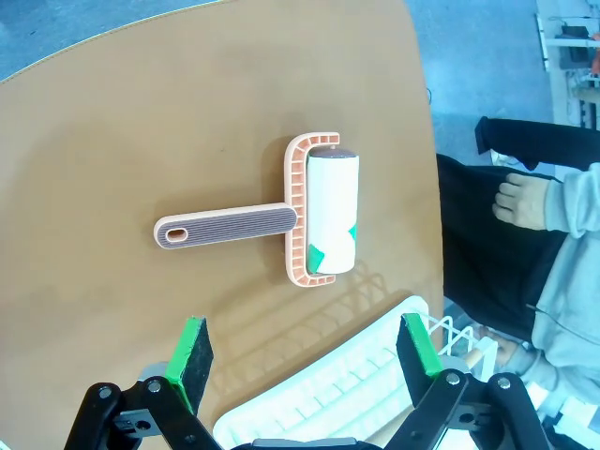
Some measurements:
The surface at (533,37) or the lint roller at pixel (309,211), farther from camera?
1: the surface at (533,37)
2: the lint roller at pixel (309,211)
1: the surface at (533,37)

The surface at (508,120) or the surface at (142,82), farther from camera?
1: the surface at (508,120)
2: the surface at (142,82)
1: the surface at (508,120)

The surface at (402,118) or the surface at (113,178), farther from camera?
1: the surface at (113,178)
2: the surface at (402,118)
2: the surface at (402,118)

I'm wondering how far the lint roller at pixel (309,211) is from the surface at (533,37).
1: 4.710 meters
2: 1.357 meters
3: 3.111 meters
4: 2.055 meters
3: 3.111 meters

